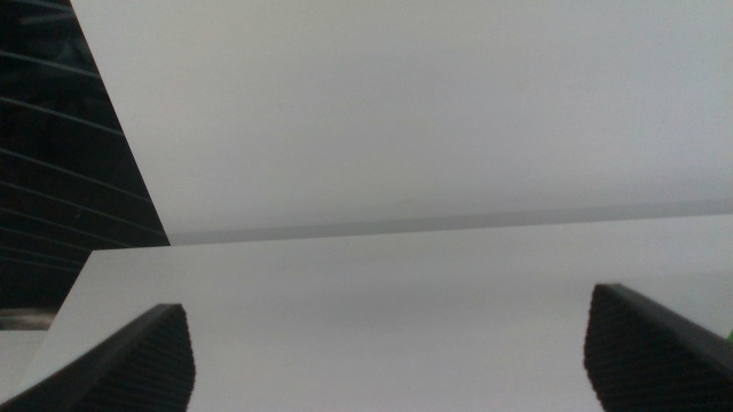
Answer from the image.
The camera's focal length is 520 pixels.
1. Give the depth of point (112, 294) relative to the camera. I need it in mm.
615 millimetres.
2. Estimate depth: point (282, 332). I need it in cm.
Approximately 55.9 centimetres.
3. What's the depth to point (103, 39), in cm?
Roughly 54.2 centimetres from the viewpoint.
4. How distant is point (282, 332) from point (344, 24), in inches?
13.2 inches
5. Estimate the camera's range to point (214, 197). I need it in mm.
Maybe 672 millimetres.
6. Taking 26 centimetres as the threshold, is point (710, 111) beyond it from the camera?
yes
